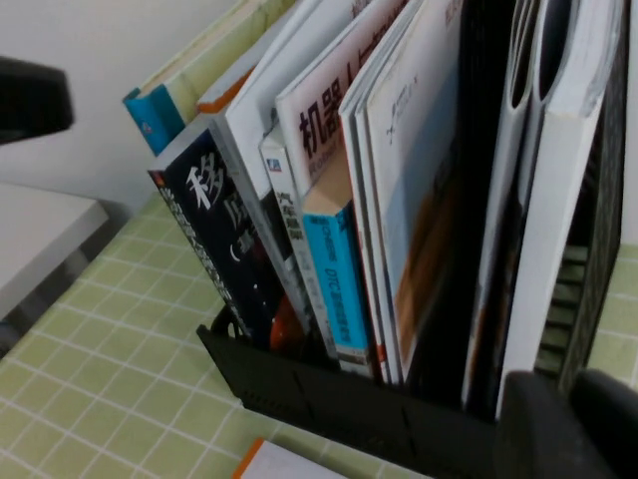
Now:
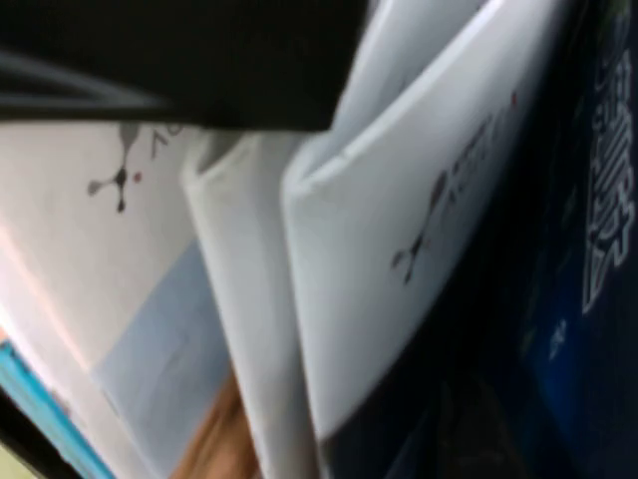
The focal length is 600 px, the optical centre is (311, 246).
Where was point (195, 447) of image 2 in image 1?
[401, 282]
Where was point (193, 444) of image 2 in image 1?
[400, 279]
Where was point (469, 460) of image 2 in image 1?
on the gripper
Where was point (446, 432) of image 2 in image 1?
on the gripper
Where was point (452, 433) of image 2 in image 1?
on the gripper
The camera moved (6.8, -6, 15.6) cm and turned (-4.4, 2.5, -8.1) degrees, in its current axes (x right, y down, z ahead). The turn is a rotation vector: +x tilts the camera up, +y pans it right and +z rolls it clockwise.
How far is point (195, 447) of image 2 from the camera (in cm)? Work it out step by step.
Same point in image 1: (401, 282)
Lens distortion: small
With the camera's turn undone = (401, 282) rotated by (4.4, -2.5, 8.1) degrees = (372, 246)
Parallax in y = 246 − 447 = -201 px
Pixels from centre = 246 − 246 = 0 px
Depth = (focal length × move down − pixels from centre × move ahead) ÷ parallax = (600 × (-6) − 0 × 15.6) ÷ (-201) = (-3600 − 0) ÷ (-201) = -3600 ÷ (-201) = 17.9 cm
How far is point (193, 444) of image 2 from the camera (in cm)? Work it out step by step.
Same point in image 1: (400, 279)
Lens distortion: small
With the camera's turn undone = (400, 279) rotated by (4.4, -2.5, 8.1) degrees = (371, 243)
Parallax in y = 243 − 444 = -201 px
Pixels from centre = 243 − 246 = -3 px
Depth = (focal length × move down − pixels from centre × move ahead) ÷ parallax = (600 × (-6) − (-3) × 15.6) ÷ (-201) = (-3600 − (-46.8)) ÷ (-201) = -3553.2 ÷ (-201) = 17.7 cm
